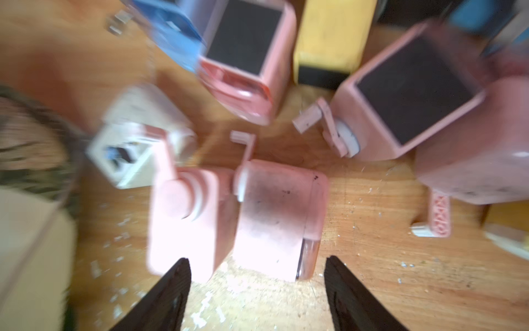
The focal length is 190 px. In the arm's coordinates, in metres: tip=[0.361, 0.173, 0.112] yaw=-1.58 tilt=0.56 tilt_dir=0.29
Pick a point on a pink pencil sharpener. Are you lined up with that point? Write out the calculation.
Pink pencil sharpener: pixel (419, 85)
Spot straight below the gripper: (270, 239)
Offset right in the picture ~ 0.087 m
Offset up in the picture ~ 0.092 m
Picture right, in the arm's axes = (cos(yaw), sin(yaw)) = (cos(-1.58), sin(-1.58)) = (-0.009, -1.000)
Picture up, in the arm's axes = (-sin(yaw), cos(yaw)) = (1.000, -0.009)
Move = offset right * picture right + offset up * picture up = 0.087 * (-0.009, -1.000) + 0.092 * (1.000, -0.009) = (0.091, -0.088) m
Target = tip + move = (0.361, 0.173) + (0.091, -0.088) = (0.452, 0.085) m
Distance to move = sqrt(0.091**2 + (-0.088)**2) = 0.127 m
Lined up (within 0.02 m)? 0.127 >= 0.02, so no
